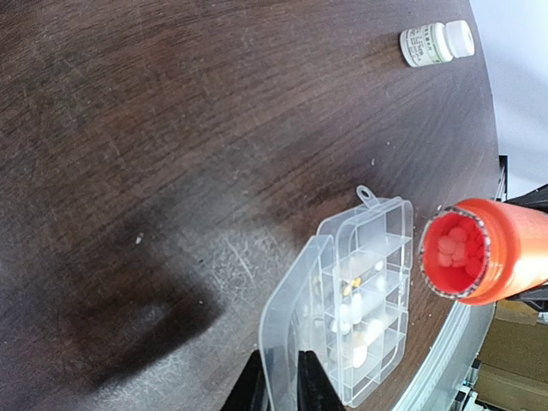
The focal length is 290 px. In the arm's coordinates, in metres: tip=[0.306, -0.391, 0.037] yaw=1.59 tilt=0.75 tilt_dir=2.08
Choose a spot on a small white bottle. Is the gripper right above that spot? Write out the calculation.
Small white bottle: pixel (437, 43)
Going straight down, the gripper lands at: (241, 333)
Error right in the image ≈ 0.127 m
Error up in the image ≈ 0.161 m
Image right, in the arm's axes = (cos(yaw), sin(yaw)) = (cos(1.59), sin(1.59)) = (-0.019, 1.000)
Image up, in the arm's axes = (-sin(yaw), cos(yaw)) = (-1.000, -0.019)
Move = error right * image right + error up * image up = 0.127 * (-0.019, 1.000) + 0.161 * (-1.000, -0.019) = (-0.163, 0.124) m
Goal = tip + move = (0.306, -0.391) + (-0.163, 0.124) = (0.143, -0.267) m
Distance to move = sqrt((-0.163)^2 + 0.124^2) = 0.205 m
Lined up (within 0.02 m)? 0.205 >= 0.02, so no
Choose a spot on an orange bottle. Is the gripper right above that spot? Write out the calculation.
Orange bottle: pixel (503, 263)
Going straight down, the gripper lands at: (241, 333)
Error right in the image ≈ 0.075 m
Error up in the image ≈ 0.032 m
Image right, in the arm's axes = (cos(yaw), sin(yaw)) = (cos(1.59), sin(1.59)) = (-0.019, 1.000)
Image up, in the arm's axes = (-sin(yaw), cos(yaw)) = (-1.000, -0.019)
Move = error right * image right + error up * image up = 0.075 * (-0.019, 1.000) + 0.032 * (-1.000, -0.019) = (-0.033, 0.074) m
Goal = tip + move = (0.306, -0.391) + (-0.033, 0.074) = (0.273, -0.317) m
Distance to move = sqrt((-0.033)^2 + 0.074^2) = 0.081 m
Lined up (within 0.02 m)? 0.081 >= 0.02, so no
